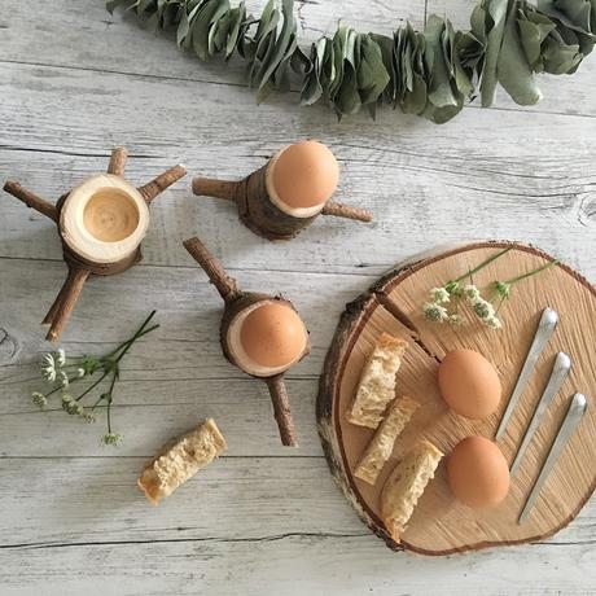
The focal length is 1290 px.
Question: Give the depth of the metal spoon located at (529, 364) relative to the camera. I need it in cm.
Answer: roughly 106.2cm

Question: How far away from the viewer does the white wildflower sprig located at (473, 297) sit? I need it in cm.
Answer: roughly 103.0cm

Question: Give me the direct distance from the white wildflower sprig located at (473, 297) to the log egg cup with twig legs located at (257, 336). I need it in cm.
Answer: roughly 19.1cm

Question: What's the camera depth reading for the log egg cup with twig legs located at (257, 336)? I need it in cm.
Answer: roughly 94.8cm

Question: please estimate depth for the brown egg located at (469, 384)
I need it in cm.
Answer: roughly 101.4cm

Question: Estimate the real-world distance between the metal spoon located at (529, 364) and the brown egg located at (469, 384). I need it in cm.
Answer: roughly 7.4cm

